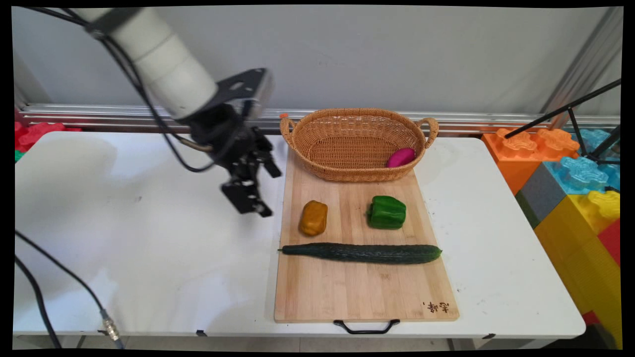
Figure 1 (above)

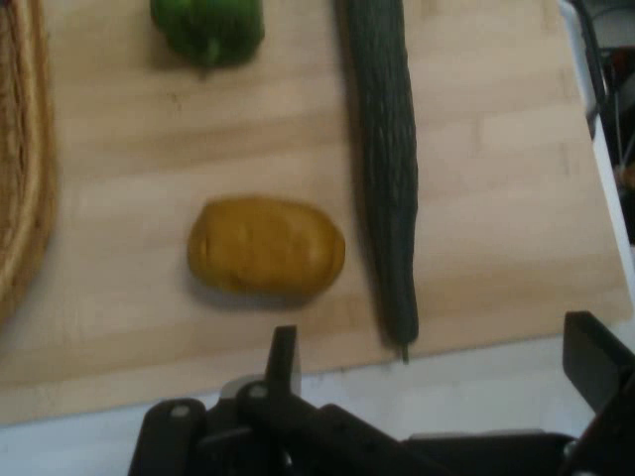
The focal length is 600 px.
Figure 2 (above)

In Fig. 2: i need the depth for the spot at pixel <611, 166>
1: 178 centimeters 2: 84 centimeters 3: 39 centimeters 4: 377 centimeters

3

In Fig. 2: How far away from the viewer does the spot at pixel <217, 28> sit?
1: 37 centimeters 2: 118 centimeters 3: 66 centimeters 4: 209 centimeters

1

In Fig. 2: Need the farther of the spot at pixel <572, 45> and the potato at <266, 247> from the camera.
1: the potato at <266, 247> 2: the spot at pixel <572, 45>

2

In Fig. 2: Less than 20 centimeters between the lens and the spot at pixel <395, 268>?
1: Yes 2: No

2

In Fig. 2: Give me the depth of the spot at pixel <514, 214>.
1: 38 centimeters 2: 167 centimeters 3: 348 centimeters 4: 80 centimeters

1

